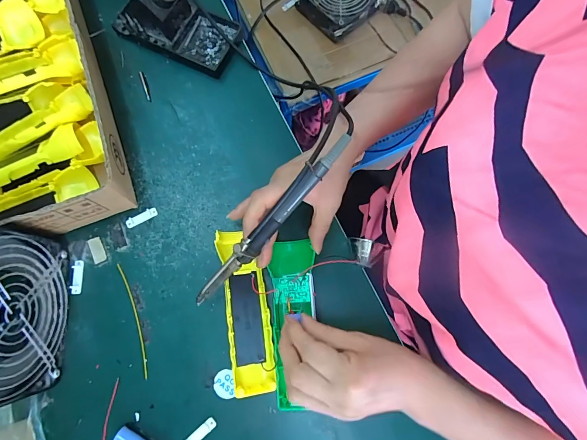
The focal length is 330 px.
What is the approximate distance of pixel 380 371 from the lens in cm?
25.5

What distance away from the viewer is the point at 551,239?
188 millimetres

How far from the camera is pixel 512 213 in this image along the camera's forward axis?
203mm

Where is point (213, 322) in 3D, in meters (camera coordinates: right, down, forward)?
(-0.087, 0.110, 0.354)

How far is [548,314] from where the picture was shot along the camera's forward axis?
0.606 feet

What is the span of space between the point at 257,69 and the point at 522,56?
29.8 centimetres

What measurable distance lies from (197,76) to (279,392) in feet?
1.249

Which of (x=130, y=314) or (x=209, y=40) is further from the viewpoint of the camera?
(x=209, y=40)

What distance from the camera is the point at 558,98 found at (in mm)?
189

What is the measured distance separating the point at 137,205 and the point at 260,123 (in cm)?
17.6

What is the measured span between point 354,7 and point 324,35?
0.069m

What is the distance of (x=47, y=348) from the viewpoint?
318 mm

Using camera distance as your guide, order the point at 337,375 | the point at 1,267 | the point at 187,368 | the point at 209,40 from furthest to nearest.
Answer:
the point at 209,40
the point at 187,368
the point at 1,267
the point at 337,375

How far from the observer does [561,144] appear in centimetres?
18.6

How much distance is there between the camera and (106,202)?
1.118 ft

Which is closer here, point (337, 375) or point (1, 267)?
point (337, 375)

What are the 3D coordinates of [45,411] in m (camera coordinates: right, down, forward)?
(-0.263, 0.202, 0.336)

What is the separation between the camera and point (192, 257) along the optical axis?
14.57 inches

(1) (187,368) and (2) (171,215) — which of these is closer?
(1) (187,368)

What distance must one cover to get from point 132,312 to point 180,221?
0.113 metres

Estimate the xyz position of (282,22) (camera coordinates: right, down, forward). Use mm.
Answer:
(-23, -382, 645)

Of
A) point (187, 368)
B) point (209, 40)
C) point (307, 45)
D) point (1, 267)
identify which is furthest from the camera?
point (307, 45)

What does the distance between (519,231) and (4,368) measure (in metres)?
0.401
